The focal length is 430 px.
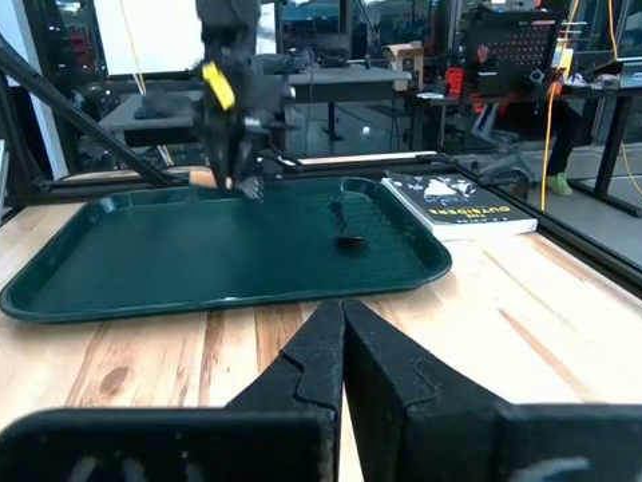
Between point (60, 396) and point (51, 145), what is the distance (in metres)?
3.406

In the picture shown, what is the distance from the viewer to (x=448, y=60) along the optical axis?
2421 mm

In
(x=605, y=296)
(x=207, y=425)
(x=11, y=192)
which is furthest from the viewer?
(x=11, y=192)

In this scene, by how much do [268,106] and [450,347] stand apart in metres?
0.294

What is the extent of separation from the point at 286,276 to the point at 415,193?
275mm

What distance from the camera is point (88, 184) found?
74.4 centimetres

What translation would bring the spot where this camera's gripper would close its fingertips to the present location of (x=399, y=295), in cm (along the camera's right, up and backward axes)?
(7.1, -3.5, -32.7)

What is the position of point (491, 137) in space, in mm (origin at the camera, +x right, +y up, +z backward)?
(1283, 784, -3351)

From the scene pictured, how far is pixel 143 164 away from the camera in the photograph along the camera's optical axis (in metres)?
0.709

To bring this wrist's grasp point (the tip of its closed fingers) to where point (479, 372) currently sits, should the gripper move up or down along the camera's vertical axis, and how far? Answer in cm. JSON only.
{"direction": "down", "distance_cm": 8.2}

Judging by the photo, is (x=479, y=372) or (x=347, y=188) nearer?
(x=479, y=372)

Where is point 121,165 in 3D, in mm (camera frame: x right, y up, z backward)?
(-333, 126, -709)

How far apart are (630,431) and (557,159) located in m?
3.479

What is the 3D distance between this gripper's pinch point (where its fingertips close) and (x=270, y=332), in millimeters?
287

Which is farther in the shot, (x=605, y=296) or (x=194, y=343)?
(x=605, y=296)

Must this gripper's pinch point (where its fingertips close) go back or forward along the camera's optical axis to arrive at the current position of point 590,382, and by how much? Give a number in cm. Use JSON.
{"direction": "forward", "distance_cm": 22.2}

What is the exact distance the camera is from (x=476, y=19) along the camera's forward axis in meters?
2.086

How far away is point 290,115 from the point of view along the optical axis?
1.626 ft

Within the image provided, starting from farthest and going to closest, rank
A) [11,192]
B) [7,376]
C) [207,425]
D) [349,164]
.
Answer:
[349,164], [11,192], [7,376], [207,425]

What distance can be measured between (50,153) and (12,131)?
2.934 meters

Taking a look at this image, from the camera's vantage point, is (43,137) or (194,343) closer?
(194,343)

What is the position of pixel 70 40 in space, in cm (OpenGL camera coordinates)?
(-180.1, 143.5, -302.9)

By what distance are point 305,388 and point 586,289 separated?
1.531 ft

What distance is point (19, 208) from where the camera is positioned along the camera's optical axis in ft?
2.211

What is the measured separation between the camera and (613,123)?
298.4 centimetres

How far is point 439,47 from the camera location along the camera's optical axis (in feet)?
9.898

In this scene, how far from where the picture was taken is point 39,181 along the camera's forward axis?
69.2 centimetres
